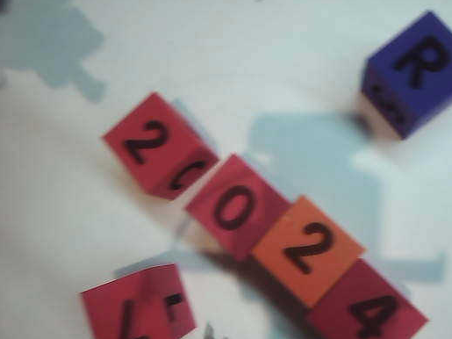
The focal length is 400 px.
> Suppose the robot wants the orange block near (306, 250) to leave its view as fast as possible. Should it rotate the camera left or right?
left
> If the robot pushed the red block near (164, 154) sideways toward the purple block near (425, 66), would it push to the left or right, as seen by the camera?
right
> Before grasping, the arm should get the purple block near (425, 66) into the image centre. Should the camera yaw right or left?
right
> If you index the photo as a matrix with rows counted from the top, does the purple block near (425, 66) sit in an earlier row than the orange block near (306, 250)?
yes
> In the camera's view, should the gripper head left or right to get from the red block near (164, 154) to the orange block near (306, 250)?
right
